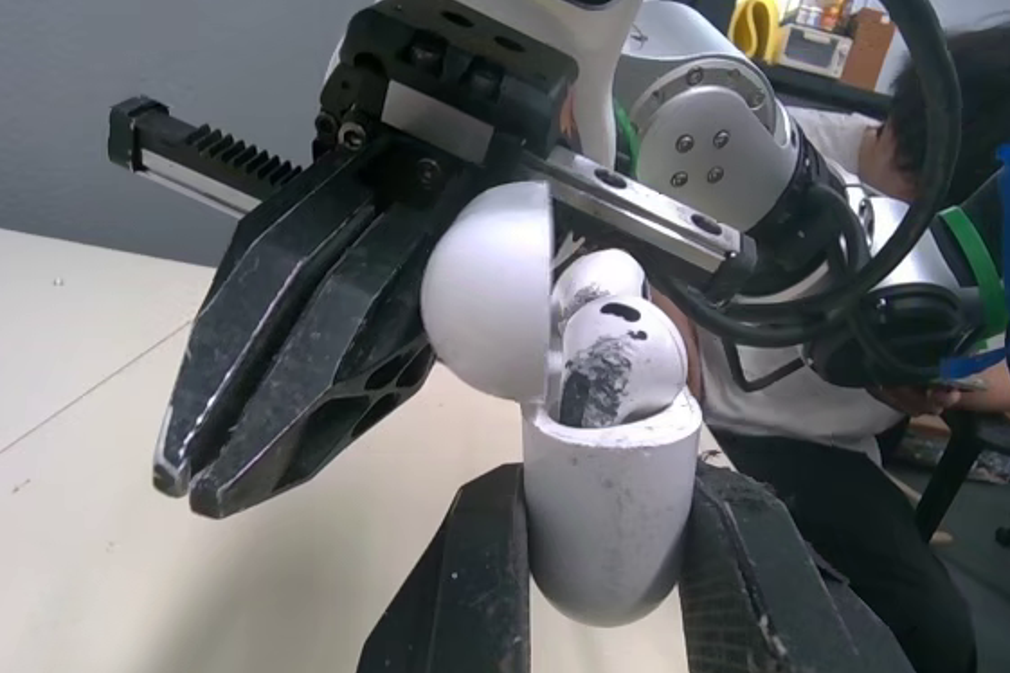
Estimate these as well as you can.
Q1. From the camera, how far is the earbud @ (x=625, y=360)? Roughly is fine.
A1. 8 cm.

